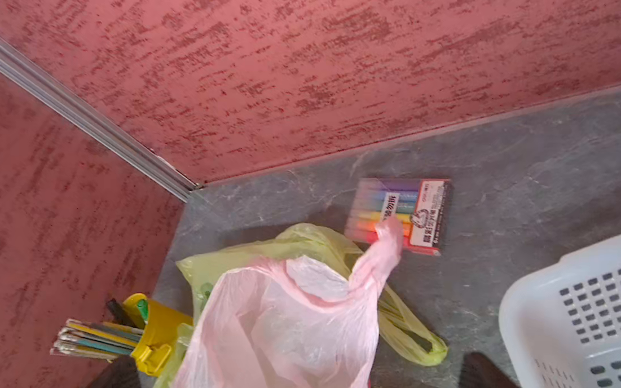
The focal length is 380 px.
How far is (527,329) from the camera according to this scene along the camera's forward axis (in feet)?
1.024

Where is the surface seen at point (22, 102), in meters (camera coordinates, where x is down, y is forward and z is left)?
(-0.150, 0.631, 0.505)

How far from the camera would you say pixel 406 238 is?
49.5 centimetres

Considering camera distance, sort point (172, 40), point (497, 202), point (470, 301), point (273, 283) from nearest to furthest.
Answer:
point (273, 283), point (470, 301), point (497, 202), point (172, 40)

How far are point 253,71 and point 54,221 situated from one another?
44.1 cm

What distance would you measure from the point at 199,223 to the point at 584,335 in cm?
64.0

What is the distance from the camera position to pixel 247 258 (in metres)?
0.541

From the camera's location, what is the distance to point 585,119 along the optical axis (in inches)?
18.06

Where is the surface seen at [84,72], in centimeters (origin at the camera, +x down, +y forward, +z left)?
(-19.6, 62.0, 38.8)

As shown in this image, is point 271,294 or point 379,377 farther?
point 379,377

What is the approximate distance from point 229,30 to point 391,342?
41.1cm

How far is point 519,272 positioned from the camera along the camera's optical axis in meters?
0.423

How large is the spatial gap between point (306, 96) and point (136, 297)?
387mm

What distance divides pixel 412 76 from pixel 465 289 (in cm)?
25.8

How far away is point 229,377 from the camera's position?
0.276 m

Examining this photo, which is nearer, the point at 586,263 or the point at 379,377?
the point at 586,263

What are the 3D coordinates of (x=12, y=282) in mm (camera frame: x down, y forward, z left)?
(131, 599, 480)

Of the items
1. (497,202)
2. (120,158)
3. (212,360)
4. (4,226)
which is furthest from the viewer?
(120,158)

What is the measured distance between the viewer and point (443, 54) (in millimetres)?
472

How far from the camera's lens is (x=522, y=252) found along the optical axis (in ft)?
1.410

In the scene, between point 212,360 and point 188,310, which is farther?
point 188,310

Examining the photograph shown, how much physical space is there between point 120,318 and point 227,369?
38.4 cm

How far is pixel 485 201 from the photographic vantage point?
0.478 meters
